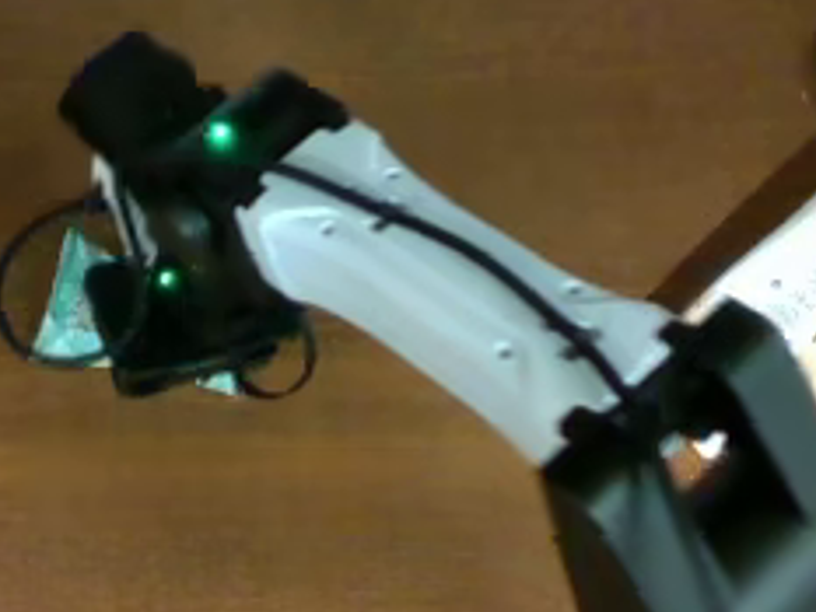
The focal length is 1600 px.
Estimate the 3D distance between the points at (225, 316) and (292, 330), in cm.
6.4
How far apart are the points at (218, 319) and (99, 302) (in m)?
0.066
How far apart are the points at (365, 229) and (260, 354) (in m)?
0.249
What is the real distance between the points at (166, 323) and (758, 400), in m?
0.343
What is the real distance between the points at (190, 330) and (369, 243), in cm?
20.9
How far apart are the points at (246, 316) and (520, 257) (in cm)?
23.5
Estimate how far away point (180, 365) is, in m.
0.791
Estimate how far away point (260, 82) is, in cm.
66.2
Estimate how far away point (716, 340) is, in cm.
50.9
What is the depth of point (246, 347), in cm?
80.6
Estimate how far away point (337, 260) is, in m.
0.594
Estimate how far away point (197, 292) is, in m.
0.751
